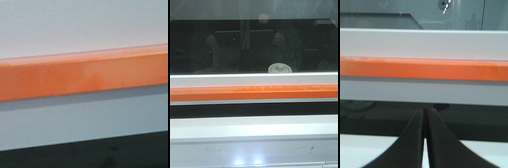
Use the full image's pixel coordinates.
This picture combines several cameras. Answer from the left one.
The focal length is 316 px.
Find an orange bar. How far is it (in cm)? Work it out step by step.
Position in the image: (85, 75)
Edges: (94, 51), (98, 91)
Size in pixels = √((98 - 94)² + (91 - 51)²) = 40 px
Physical size ≈ 2.6 cm
Distance = focal length · physical size / size in pixels = 316 · 2.6 / 40 = 20.5 cm
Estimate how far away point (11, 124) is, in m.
0.221
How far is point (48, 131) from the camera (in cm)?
22.7
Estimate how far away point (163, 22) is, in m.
0.212
